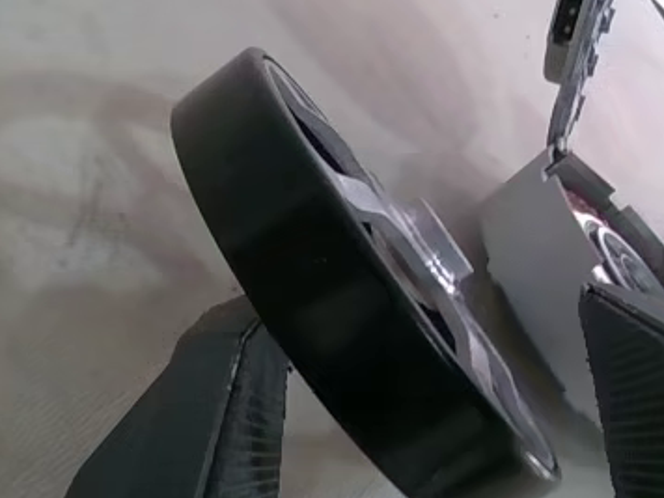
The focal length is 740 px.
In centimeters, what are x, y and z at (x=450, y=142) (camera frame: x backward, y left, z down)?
(-22.6, -3.7, -3.3)

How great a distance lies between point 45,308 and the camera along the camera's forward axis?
0.107m

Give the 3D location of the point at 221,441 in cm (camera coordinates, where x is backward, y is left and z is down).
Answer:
(-6.9, 1.0, 1.8)

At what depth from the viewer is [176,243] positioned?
130mm

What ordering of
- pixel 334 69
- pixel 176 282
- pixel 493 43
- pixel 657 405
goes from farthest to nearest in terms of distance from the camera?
1. pixel 493 43
2. pixel 334 69
3. pixel 176 282
4. pixel 657 405

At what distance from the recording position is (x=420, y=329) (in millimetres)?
79

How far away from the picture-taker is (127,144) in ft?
0.438

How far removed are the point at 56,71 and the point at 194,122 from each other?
0.050m

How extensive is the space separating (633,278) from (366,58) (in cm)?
10.0

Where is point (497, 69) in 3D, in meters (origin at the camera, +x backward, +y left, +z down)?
(-0.284, -0.065, -0.070)

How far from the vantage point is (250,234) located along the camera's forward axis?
3.31 inches

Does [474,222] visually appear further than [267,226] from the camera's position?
Yes

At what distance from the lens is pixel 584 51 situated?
6.94 inches

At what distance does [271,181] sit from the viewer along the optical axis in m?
0.084

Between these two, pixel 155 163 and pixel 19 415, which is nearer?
pixel 19 415

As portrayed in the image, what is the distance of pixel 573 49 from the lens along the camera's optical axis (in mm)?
176

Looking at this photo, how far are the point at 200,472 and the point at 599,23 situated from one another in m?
0.159

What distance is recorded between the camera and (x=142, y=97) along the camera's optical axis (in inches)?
5.61

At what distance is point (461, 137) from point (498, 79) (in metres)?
0.061

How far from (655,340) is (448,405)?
0.024 meters

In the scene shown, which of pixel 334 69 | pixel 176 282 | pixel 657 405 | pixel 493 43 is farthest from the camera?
pixel 493 43

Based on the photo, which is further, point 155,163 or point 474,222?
point 474,222

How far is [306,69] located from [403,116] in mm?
37
